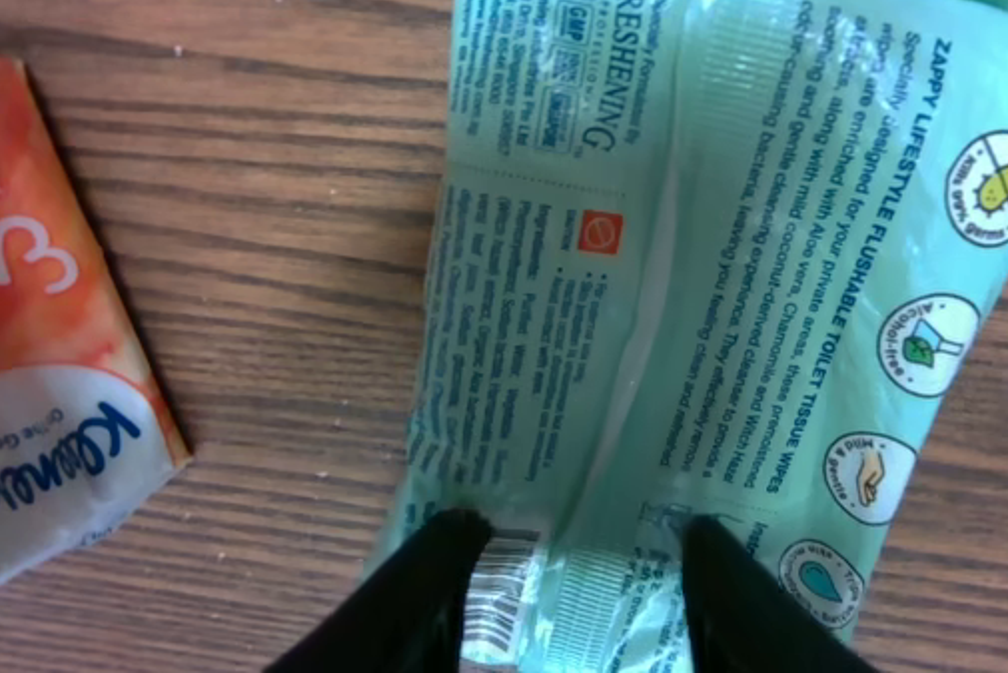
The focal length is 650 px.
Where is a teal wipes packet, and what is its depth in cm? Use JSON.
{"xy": [753, 122], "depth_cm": 7.4}
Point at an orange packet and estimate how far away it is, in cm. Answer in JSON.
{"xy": [64, 442], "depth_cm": 9.8}
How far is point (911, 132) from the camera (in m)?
0.071
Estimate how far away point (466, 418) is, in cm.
8.7
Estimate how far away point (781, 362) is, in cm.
8.0
